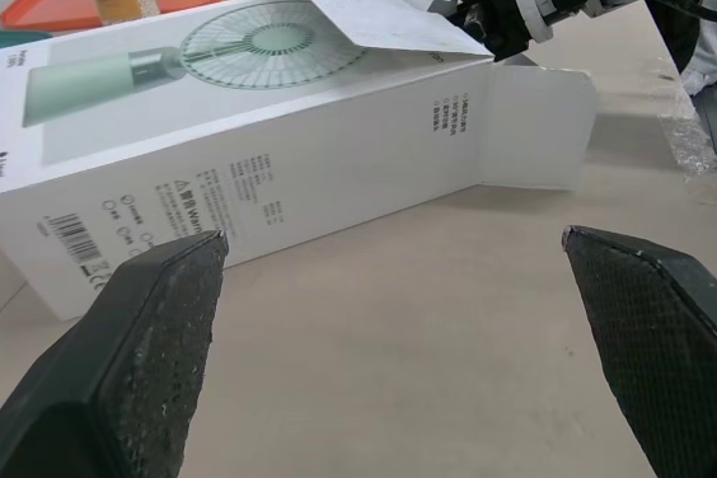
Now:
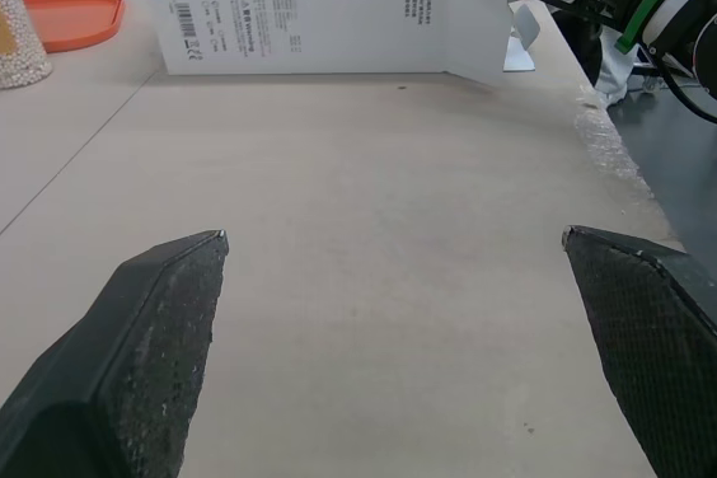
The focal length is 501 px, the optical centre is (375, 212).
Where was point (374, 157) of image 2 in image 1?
hidden
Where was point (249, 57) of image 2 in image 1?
hidden
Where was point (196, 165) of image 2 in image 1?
hidden
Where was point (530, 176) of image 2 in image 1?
[597, 142]
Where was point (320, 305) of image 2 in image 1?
[393, 241]
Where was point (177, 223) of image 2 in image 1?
hidden
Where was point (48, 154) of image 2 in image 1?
hidden
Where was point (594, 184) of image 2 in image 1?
[660, 153]
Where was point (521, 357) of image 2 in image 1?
[570, 296]
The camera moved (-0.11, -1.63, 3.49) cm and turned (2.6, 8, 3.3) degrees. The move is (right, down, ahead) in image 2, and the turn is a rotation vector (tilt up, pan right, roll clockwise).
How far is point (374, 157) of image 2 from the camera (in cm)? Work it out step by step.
In image 1: hidden, so can't triangulate
Depth ≈ 35.1 cm
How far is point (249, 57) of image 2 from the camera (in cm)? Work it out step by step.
In image 1: hidden, so can't triangulate
Depth ≈ 40.1 cm
